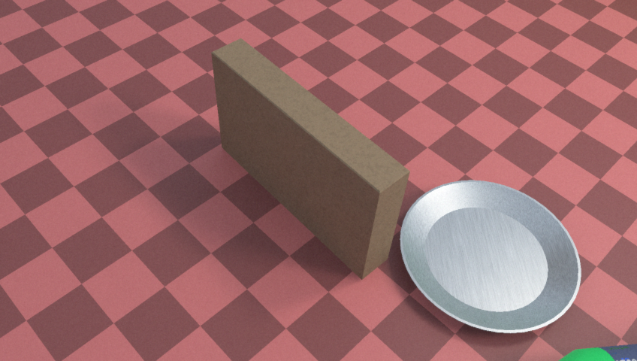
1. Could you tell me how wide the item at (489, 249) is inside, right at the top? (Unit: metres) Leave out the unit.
0.136
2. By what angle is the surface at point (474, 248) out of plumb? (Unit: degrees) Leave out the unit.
90
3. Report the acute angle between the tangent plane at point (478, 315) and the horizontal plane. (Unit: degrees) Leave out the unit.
26
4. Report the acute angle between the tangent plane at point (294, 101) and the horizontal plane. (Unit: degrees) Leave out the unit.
0
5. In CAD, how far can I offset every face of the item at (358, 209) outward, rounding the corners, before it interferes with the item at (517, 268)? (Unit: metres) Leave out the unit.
0.009
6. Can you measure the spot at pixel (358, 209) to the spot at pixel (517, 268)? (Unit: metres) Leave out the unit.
0.152
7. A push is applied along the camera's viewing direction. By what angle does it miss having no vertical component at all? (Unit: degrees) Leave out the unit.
50
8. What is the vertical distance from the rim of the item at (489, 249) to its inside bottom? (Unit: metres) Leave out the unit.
0.010
